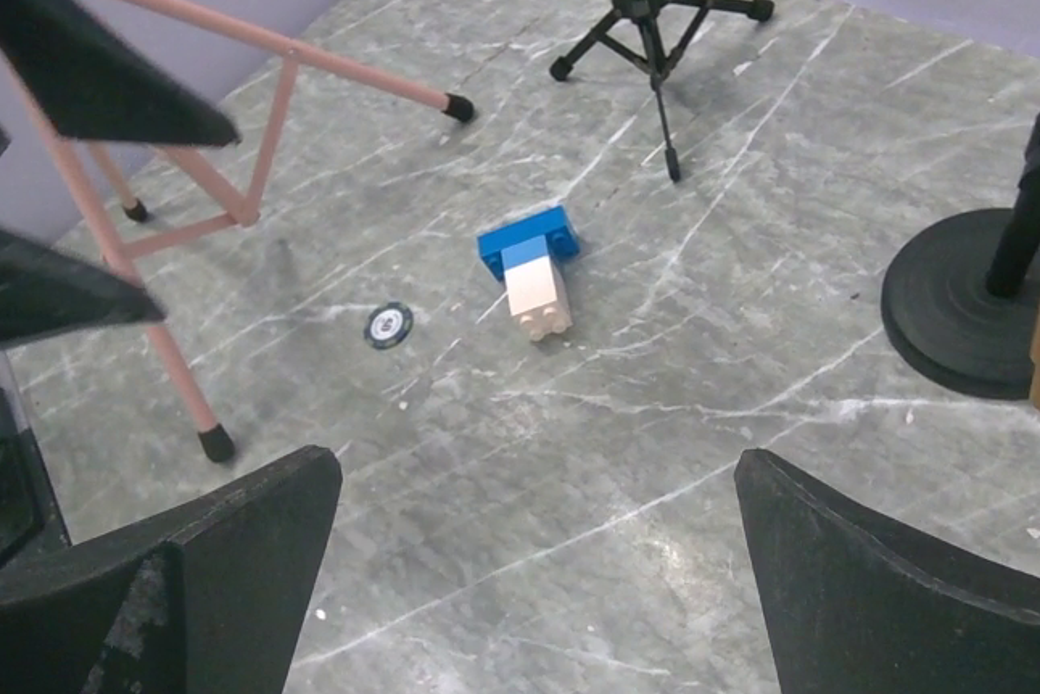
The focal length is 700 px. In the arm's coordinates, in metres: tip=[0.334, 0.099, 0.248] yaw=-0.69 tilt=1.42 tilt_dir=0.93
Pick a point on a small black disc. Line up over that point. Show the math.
Small black disc: pixel (957, 329)
Where the gripper would land: (705, 649)
Gap right in the image ≈ 0.151 m
Gap up in the image ≈ 0.148 m
Image right, in the arm's axes = (cos(yaw), sin(yaw)) = (cos(-0.69), sin(-0.69)) = (0.771, -0.637)
Image up, in the arm's axes = (-sin(yaw), cos(yaw)) = (0.637, 0.771)
Move = gap right × image right + gap up × image up = 0.151 × (0.771, -0.637) + 0.148 × (0.637, 0.771) = (0.211, 0.018) m
New position = tip + move = (0.334, 0.099) + (0.211, 0.018) = (0.545, 0.117) m
Distance to move = √(0.211² + 0.018²) = 0.212 m
Lined up before moving (within 0.02 m)? 0.212 ≥ 0.02, so no
